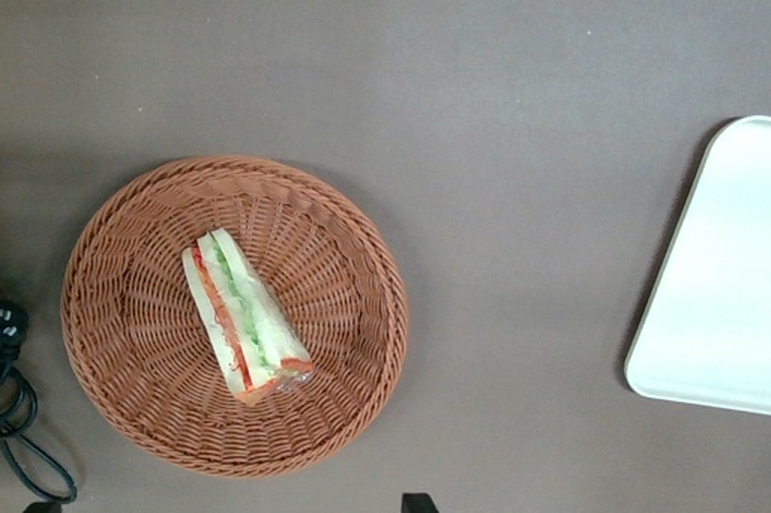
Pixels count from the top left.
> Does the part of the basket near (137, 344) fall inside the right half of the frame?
no
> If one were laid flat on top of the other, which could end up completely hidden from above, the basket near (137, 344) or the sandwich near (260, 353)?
the sandwich
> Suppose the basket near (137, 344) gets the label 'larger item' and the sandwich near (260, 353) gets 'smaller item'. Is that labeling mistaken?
no
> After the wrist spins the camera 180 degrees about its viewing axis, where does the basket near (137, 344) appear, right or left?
right
